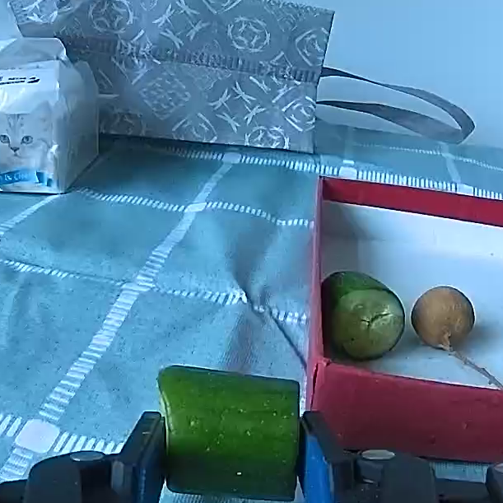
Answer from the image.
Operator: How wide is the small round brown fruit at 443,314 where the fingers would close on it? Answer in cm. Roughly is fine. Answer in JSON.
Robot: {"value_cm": 3}
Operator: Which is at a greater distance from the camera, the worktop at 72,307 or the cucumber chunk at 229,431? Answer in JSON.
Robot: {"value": "worktop"}
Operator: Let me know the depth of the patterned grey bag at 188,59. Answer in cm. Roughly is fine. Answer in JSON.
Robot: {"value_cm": 47}
